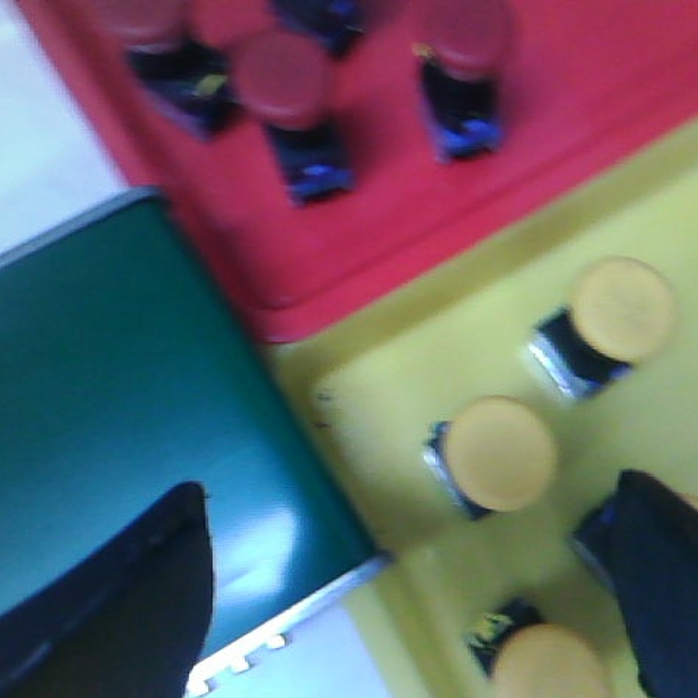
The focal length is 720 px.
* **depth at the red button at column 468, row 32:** 28 cm
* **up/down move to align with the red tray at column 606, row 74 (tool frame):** up by 7 cm
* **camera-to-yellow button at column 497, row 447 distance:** 24 cm
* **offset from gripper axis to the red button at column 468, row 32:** right by 2 cm and up by 8 cm
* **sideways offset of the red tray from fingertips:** right by 9 cm
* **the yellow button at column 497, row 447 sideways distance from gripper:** right by 3 cm
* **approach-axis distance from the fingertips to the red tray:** 29 cm
